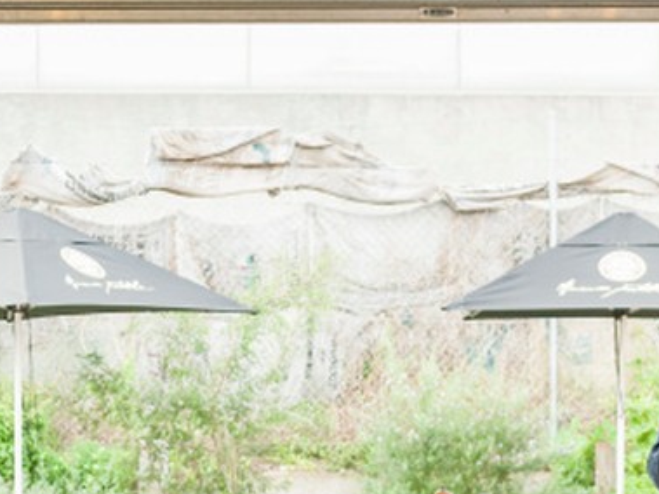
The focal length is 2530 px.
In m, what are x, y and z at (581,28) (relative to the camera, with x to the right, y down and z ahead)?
(1.63, -1.42, 16.60)

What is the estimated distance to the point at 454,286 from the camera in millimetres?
16075

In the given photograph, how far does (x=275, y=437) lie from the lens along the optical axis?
1552cm

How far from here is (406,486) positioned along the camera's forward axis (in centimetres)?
1490

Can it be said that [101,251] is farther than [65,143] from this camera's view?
No

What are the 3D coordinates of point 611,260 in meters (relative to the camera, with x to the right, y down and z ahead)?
(1.36, 0.06, 12.41)

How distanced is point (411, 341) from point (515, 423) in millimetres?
1168

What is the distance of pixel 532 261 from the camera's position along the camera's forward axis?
12.7 m

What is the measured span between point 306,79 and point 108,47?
133 cm

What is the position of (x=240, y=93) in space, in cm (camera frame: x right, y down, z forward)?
(-58, -100, 1652)

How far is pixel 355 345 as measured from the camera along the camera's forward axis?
52.1ft

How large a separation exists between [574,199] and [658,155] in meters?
1.00

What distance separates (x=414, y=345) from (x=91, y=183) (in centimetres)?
227

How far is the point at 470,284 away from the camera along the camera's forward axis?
1608cm

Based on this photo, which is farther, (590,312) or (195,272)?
(195,272)

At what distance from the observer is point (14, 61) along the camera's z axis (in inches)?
645

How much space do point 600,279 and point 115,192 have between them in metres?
4.41

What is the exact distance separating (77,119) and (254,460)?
261 centimetres

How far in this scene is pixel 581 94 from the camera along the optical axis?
16.8m

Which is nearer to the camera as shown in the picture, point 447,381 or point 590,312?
point 590,312

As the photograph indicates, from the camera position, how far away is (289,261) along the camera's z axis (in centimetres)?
1597
